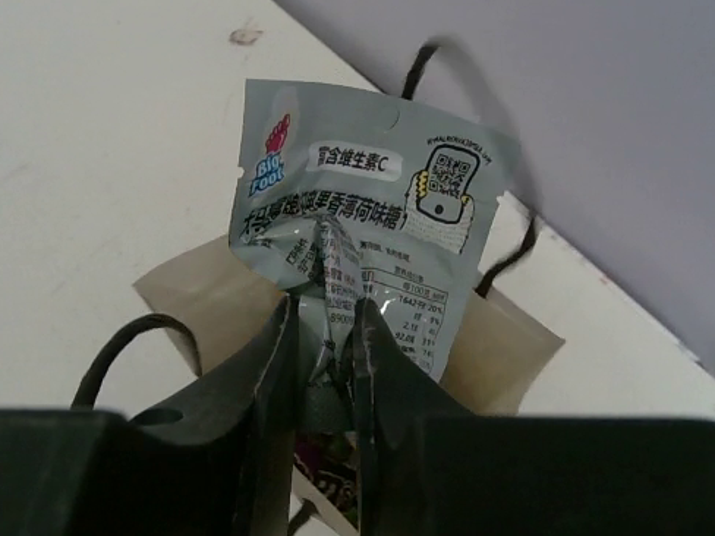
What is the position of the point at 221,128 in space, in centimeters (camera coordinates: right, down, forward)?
(-11.8, -12.2, 49.6)

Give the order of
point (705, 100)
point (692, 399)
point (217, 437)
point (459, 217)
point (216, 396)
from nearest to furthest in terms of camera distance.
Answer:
point (217, 437) → point (216, 396) → point (459, 217) → point (705, 100) → point (692, 399)

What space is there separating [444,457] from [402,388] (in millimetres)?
56

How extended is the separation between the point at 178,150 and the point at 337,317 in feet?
1.30

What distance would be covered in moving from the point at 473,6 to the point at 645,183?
0.17 m

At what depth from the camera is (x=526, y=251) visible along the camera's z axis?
0.46 m

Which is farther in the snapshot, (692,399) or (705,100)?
(692,399)

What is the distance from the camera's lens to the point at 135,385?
15.88 inches

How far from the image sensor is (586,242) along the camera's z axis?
0.46 m

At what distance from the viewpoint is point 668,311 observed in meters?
0.43

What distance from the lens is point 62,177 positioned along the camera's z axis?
471mm

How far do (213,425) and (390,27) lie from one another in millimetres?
457

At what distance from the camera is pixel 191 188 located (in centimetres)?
47.1

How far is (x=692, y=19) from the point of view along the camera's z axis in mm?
282

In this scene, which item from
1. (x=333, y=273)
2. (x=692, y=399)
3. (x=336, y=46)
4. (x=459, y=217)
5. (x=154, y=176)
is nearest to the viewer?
(x=333, y=273)

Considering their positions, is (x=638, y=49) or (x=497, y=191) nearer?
(x=497, y=191)

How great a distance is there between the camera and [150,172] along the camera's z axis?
1.562ft

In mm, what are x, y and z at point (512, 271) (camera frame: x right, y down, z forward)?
(121, 3, 452)

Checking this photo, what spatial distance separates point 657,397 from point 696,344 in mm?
55

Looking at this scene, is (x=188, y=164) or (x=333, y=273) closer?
(x=333, y=273)

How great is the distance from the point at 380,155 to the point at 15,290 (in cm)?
38.6

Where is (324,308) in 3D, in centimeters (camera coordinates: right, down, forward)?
(-0.8, 0.9, 13.5)

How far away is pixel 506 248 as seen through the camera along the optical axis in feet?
1.51
